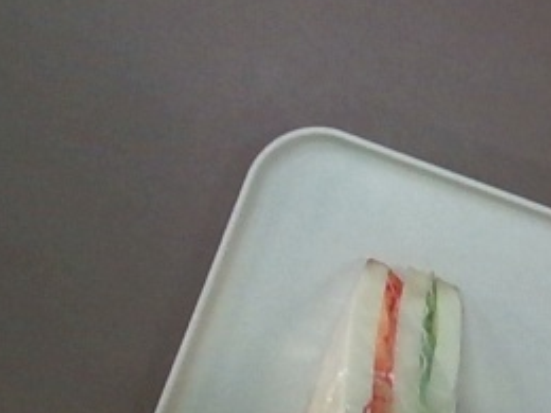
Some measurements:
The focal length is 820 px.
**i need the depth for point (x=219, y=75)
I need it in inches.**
roughly 16.0 in

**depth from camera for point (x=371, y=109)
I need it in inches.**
roughly 15.5 in

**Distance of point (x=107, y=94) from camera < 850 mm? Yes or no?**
yes

